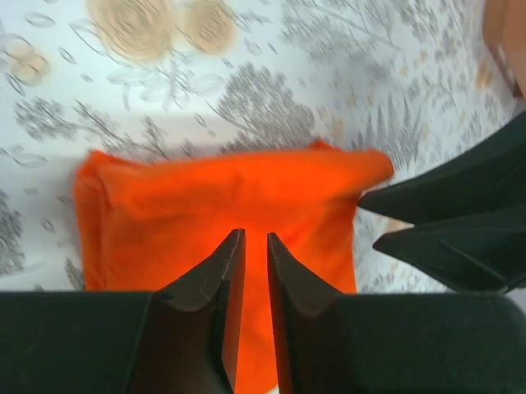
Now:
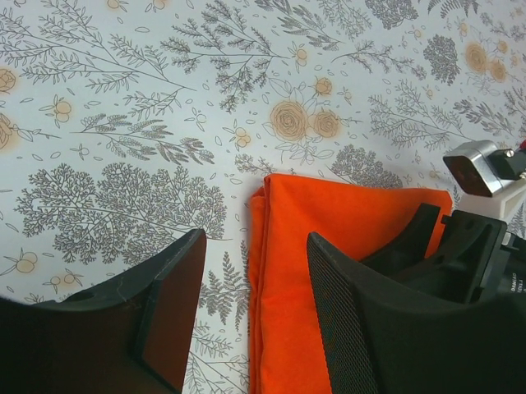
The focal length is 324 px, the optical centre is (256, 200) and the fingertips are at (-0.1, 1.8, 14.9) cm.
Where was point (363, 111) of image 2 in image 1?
[273, 1]
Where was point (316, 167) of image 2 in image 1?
[191, 111]
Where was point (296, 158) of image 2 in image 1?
[155, 97]
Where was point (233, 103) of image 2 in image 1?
out of view
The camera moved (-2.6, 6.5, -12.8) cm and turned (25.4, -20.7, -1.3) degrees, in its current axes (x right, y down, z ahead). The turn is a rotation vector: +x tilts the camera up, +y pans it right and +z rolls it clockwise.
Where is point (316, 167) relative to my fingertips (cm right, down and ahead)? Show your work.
In image 1: (191, 111)
Lens distortion: small
With the camera's turn undone = (191, 111) rotated by (-25.4, 20.7, 1.3) degrees = (312, 259)
Disparity in y = 259 - 167 = 92 px
Pixels from centre = 259 - 200 = 59 px
Depth = (focal length * move down - pixels from centre * move ahead) / disparity = (324 * 6.5 - 59 * (-12.8)) / 92 = (2106 - (-755.2)) / 92 = 2861.2 / 92 = 31.1 cm
Right of the camera = (x - centre x) * depth / focal length = (316 - 256) * 31.1 / 324 = 5.8 cm
Down from the camera = (y - centre y) * depth / focal length = (167 - 200) * 31.1 / 324 = -3.2 cm
From the fingertips = (right, down, depth) - fingertips = (5.8, -3.2, 31.1) - (-0.1, 1.8, 14.9) = (5.9, -5.0, 16.2) cm
Is that point where the fingertips would close? no
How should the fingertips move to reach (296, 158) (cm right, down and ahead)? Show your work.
In image 1: (155, 97)
Lens distortion: small
With the camera's turn undone = (155, 97) rotated by (-25.4, 20.7, 1.3) degrees = (279, 246)
Disparity in y = 246 - 158 = 88 px
Pixels from centre = 246 - 200 = 46 px
Depth = (focal length * move down - pixels from centre * move ahead) / disparity = (324 * 6.5 - 46 * (-12.8)) / 88 = (2106 - (-588.8)) / 88 = 2694.8 / 88 = 30.6 cm
Right of the camera = (x - centre x) * depth / focal length = (296 - 256) * 30.6 / 324 = 3.8 cm
Down from the camera = (y - centre y) * depth / focal length = (158 - 200) * 30.6 / 324 = -4.0 cm
From the fingertips = (right, down, depth) - fingertips = (3.8, -4.0, 30.6) - (-0.1, 1.8, 14.9) = (3.9, -5.8, 15.7) cm
Is that point where the fingertips would close? no
